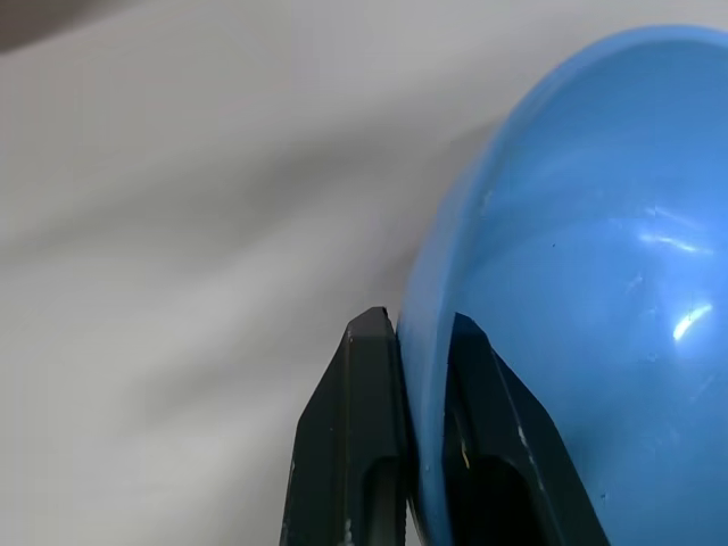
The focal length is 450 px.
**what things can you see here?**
a blue bowl, two dark gripper fingers and a pale surface.

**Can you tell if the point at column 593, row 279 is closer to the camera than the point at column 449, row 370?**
nope

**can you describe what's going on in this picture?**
a dark two-fingered gripper has its fingers on either side of the rim of a shiny blue bowl. the bowl is on the right and runs out of the frame, and the background is a plain pale surface with soft shadows.

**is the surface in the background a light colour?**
yes, it's pale

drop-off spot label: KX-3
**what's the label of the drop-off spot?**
it's KX-3

